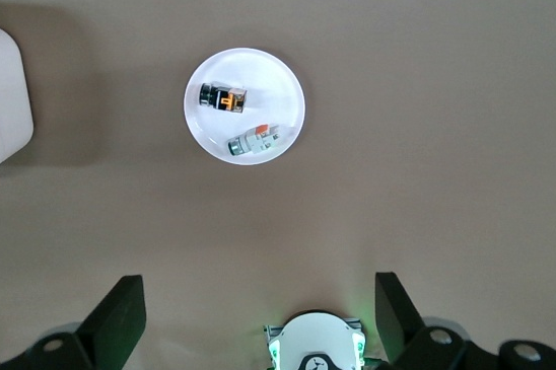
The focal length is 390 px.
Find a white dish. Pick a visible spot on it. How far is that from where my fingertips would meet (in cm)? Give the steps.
Where the fingertips would meet: at (259, 281), depth ~ 16.4 cm
White dish: at (275, 100), depth ~ 60.6 cm
Forward = object depth - fingertip depth = 60.6 - 16.4 = 44.2 cm
Right of the fingertips ~ -0.5 cm
Down from the fingertips ~ -11.8 cm
Total distance = sqrt(forward**2 + right**2 + down**2) = sqrt(44.2**2 + (-0.5)**2 + (-11.8)**2) = 45.8 cm
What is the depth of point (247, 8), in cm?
56.8
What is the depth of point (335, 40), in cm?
58.2
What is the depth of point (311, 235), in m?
0.694
